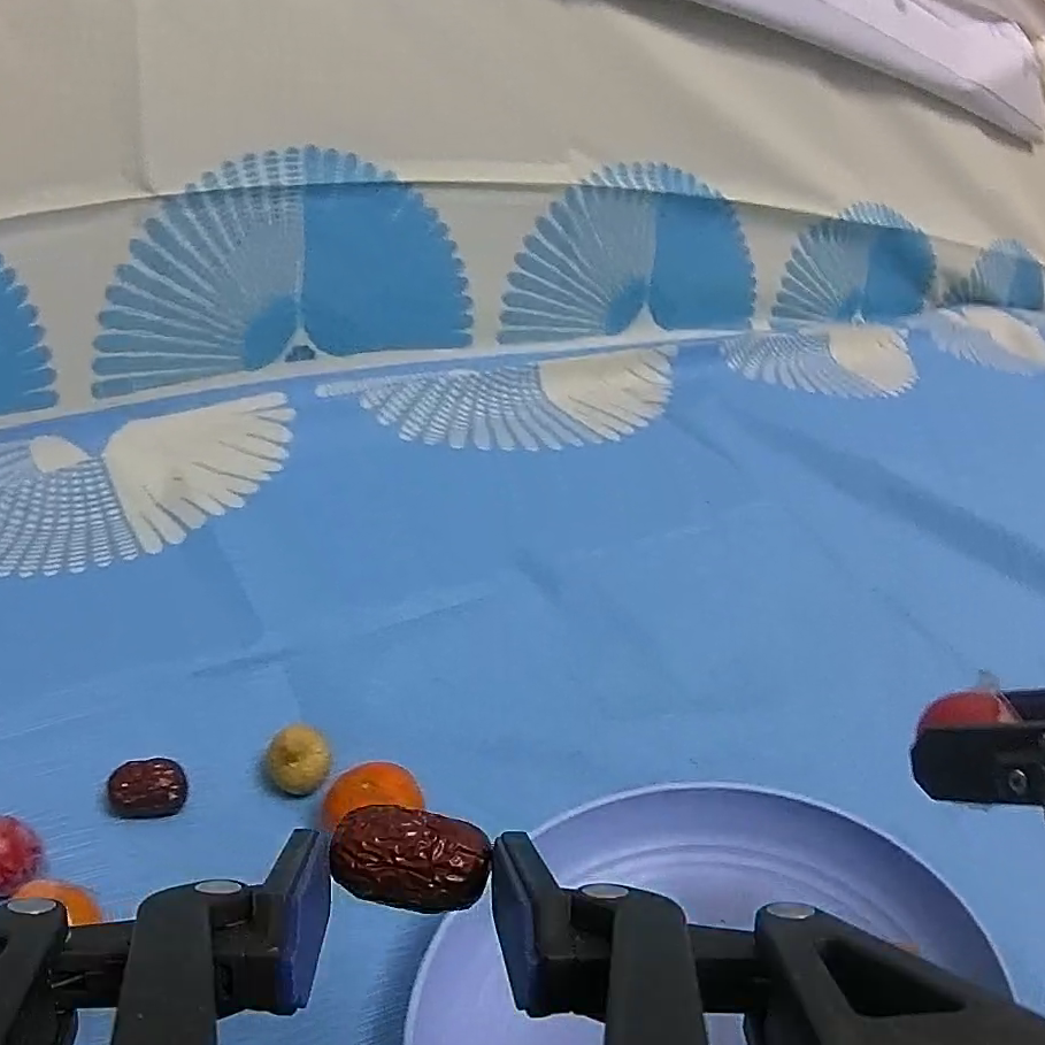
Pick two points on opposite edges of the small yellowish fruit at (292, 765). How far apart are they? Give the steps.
Real size ≈ 2.7 cm
Edges: (273, 784), (322, 736)
Size in pixels = √((322 − 273)² + (784 − 736)²) = 69 px
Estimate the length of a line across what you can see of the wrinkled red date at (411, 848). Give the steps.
Real size ≈ 1.8 cm
Edges: (398, 907), (420, 811)
Size in pixels = √((420 − 398)² + (907 − 811)²) = 98 px
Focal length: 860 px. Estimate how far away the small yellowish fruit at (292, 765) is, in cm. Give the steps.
Depth = focal length × real size ÷ size in pixels = 860 × 2.7 ÷ 69 = 33.7 cm
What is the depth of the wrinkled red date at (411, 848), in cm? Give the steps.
Depth = focal length × real size ÷ size in pixels = 860 × 1.8 ÷ 98 = 15.8 cm
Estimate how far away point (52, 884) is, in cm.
25.5
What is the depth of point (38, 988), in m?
0.08
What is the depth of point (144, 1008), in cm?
7.5
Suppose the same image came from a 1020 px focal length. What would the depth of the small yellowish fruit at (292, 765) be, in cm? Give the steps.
Depth = focal length × real size ÷ size in pixels = 1020 × 2.7 ÷ 69 = 39.9 cm
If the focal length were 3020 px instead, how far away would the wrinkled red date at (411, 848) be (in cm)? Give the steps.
Depth = focal length × real size ÷ size in pixels = 3020 × 1.8 ÷ 98 = 55.5 cm
